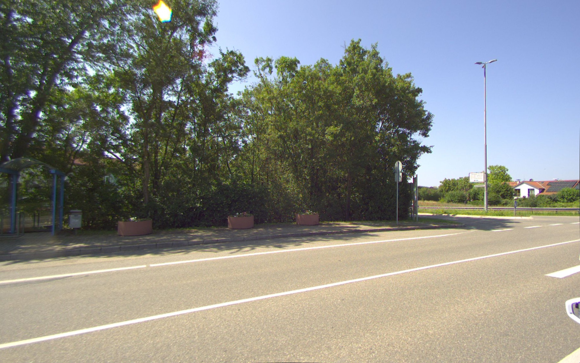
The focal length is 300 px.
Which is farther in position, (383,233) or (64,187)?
(64,187)

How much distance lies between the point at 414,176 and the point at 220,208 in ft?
40.4

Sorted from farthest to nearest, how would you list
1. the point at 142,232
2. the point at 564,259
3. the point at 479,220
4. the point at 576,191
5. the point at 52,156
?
the point at 576,191, the point at 479,220, the point at 52,156, the point at 142,232, the point at 564,259

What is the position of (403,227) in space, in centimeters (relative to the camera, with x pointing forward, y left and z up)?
(1452, -542, -206)

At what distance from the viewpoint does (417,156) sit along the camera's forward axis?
2054 cm

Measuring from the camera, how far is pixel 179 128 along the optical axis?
14.8 metres

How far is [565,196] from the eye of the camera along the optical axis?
63.6 m

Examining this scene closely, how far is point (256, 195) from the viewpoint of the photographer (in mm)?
15383

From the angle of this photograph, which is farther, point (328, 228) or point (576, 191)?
point (576, 191)

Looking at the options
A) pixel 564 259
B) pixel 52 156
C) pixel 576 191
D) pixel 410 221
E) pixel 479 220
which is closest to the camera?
pixel 564 259

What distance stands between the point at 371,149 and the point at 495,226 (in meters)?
7.84

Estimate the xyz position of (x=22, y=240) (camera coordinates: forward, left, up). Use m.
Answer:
(9.57, 8.67, -1.74)

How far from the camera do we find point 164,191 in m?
14.5

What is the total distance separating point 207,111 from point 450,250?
41.0ft

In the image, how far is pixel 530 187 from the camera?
254ft

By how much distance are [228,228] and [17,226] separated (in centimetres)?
815

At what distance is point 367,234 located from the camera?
11.6 metres

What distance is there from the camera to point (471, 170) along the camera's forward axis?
88.6ft

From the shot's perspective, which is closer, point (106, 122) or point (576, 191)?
point (106, 122)

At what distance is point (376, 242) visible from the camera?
954 centimetres

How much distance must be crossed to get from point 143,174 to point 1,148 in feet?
20.2

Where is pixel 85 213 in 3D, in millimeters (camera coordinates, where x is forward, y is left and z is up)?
(13479, 9357, -1287)

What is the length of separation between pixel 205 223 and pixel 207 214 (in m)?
0.44
